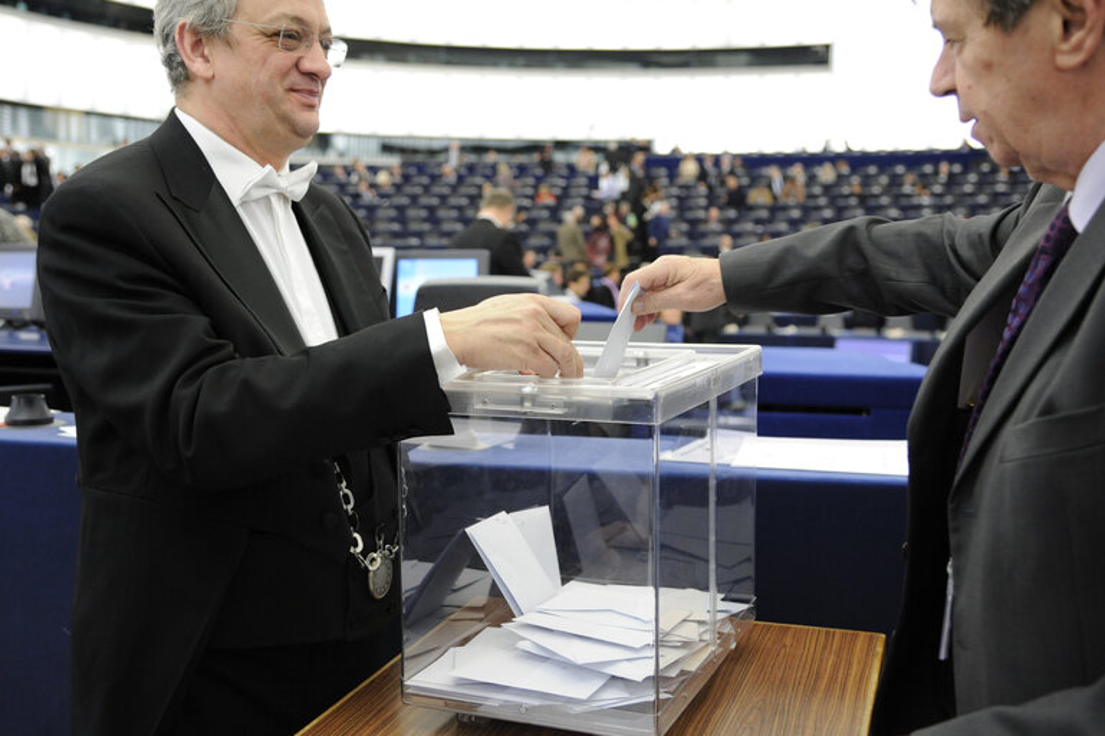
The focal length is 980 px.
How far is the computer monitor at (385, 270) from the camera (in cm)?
414.1
